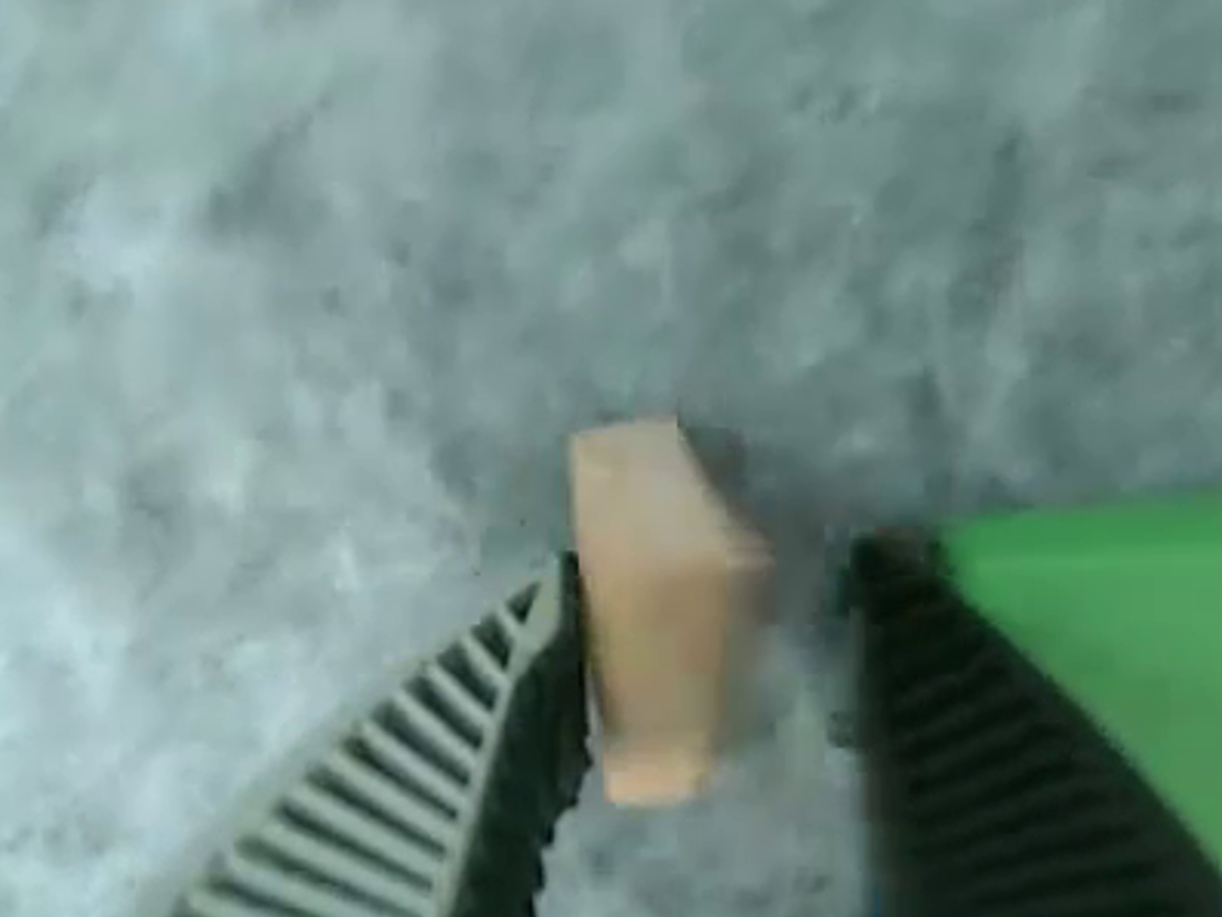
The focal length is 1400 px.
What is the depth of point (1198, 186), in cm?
10.3
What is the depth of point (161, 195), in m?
0.10
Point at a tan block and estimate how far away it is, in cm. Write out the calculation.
Pixel: (660, 613)
Edges: (657, 416), (700, 789)
Size in pixels = sqrt((700 - 657)^2 + (789 - 416)^2) = 375 px
Physical size ≈ 2.9 cm
Depth = focal length * physical size / size in pixels = 1400 * 2.9 / 375 = 10.8 cm
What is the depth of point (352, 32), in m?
0.10
